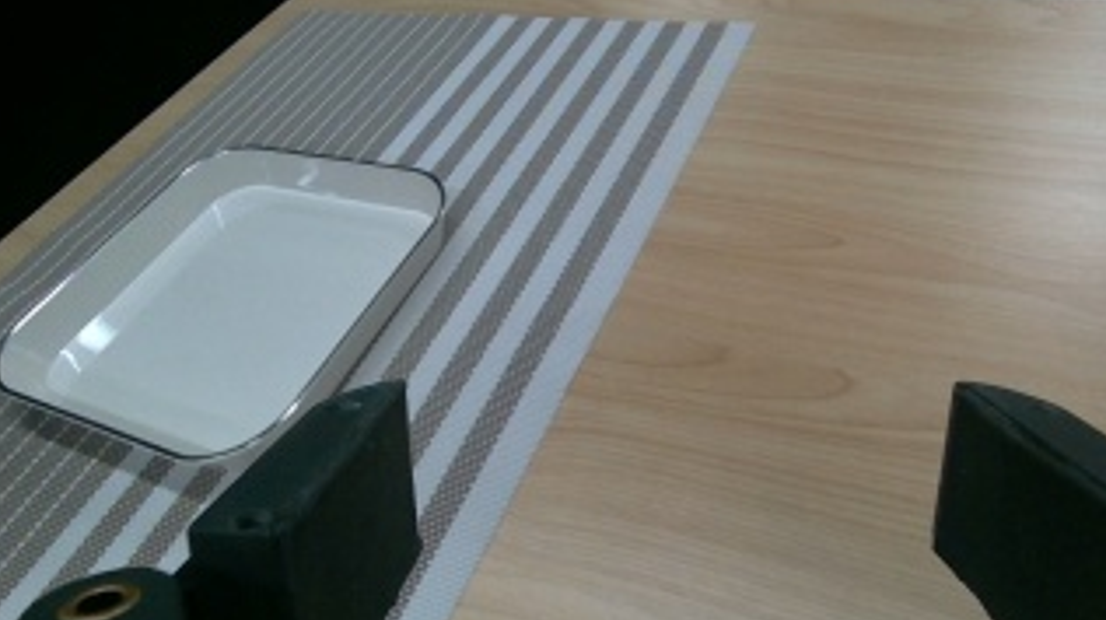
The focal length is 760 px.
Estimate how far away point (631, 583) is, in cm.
21.6
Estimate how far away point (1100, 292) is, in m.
0.247
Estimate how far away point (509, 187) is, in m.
0.337
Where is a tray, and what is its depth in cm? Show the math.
Pixel: (225, 292)
Edges: (97, 425), (386, 166)
Span in pixels = sqrt((386 - 97)^2 + (425 - 166)^2) = 388 px
Physical span: about 15.7 cm
Distance = focal length * physical span / span in pixels = 760 * 15.7 / 388 = 30.8 cm
